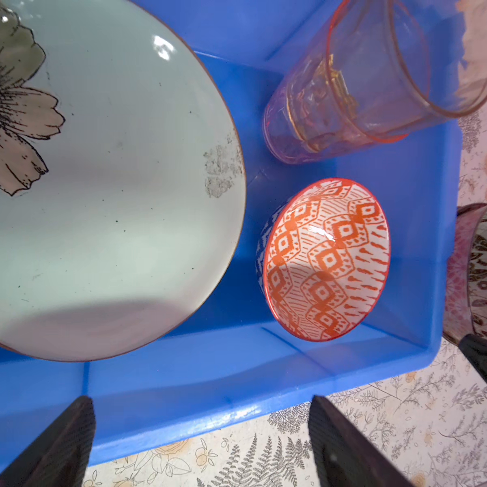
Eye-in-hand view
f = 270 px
Is the orange-red patterned bowl at (x=324, y=247) less than 6 inches away from the gripper tips or not?
no

